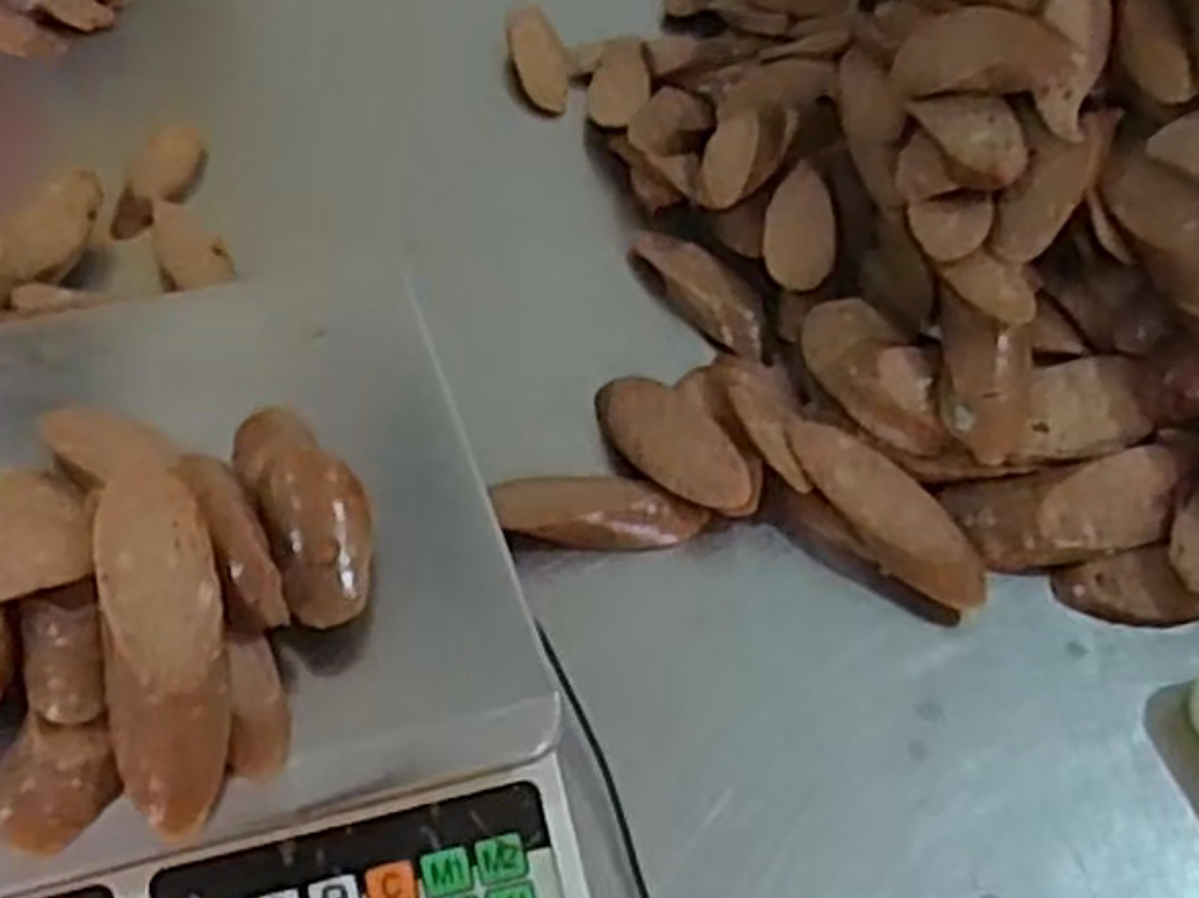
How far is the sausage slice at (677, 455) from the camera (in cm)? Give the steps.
Opposite edges: (607, 383), (752, 512)
True size ≈ 9.0 cm
Size in the image = √((752 − 607)² + (512 − 383)²) = 194 px
Focal length ≈ 1320 px
Depth = focal length × true size / size in the image = 1320 × 9.0 / 194 = 61.2 cm
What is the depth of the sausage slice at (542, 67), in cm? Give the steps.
Opposite edges: (521, 6), (556, 117)
True size ≈ 7.2 cm
Size in the image = √((556 − 521)² + (117 − 6)²) = 116 px
Depth = focal length × true size / size in the image = 1320 × 7.2 / 116 = 81.9 cm
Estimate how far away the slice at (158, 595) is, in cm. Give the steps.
Opposite edges: (135, 466), (182, 693)
True size ≈ 6.9 cm
Size in the image = √((182 − 135)² + (693 − 466)²) = 232 px
Depth = focal length × true size / size in the image = 1320 × 6.9 / 232 = 39.3 cm
